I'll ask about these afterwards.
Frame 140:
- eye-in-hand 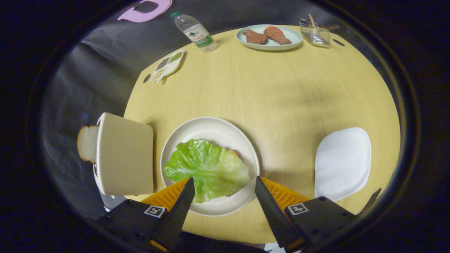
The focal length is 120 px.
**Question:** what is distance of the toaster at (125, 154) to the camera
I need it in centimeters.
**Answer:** It's 21.3 centimetres away.

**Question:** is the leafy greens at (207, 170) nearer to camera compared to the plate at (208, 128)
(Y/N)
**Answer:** Y.

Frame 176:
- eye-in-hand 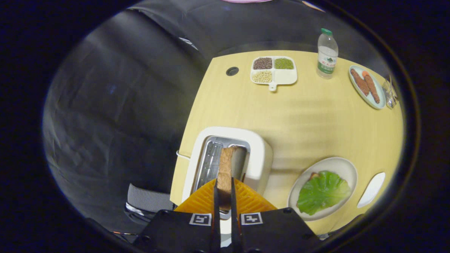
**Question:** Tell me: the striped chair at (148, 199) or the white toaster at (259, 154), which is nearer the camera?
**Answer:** The white toaster sits closer.

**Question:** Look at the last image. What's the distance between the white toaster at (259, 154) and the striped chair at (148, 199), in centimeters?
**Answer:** Just about 64.4 centimetres.

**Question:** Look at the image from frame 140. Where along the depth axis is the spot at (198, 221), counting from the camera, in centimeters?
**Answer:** That's 20.3 centimetres.

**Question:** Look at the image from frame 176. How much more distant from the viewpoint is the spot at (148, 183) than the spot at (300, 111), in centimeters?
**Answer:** Around 21.2 centimetres deeper.

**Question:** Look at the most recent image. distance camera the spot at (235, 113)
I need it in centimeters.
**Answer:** It's roughly 39.5 centimetres from the lens.

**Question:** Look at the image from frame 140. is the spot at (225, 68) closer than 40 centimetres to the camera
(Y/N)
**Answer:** Y.

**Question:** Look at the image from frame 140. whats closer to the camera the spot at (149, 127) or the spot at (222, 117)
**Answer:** The spot at (222, 117).

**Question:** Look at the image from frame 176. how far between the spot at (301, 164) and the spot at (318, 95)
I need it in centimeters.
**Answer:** Just about 23.9 centimetres.

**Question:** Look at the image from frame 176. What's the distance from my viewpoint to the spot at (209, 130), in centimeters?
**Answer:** It's roughly 21.2 centimetres from the lens.

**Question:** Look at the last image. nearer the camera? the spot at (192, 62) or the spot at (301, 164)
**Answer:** The spot at (301, 164) is in front.

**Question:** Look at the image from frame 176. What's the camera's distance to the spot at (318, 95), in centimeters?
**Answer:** I'd estimate 28.6 centimetres.

